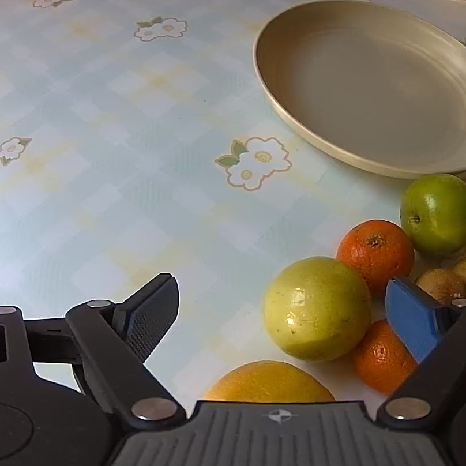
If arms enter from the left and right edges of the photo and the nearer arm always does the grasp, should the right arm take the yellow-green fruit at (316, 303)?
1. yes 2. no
1
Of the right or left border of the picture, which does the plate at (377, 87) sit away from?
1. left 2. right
1
